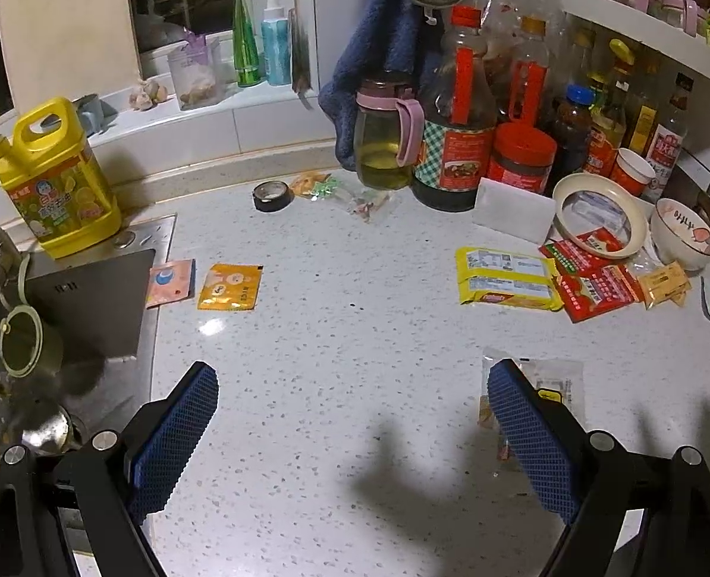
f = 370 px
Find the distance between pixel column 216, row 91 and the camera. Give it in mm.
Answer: 444 mm
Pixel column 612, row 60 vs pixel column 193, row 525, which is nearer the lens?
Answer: Pixel column 193, row 525
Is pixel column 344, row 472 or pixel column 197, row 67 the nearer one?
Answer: Pixel column 344, row 472
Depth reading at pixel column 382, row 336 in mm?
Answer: 336 mm
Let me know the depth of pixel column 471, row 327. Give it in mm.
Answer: 340 mm
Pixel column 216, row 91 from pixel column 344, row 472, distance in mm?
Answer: 499 mm
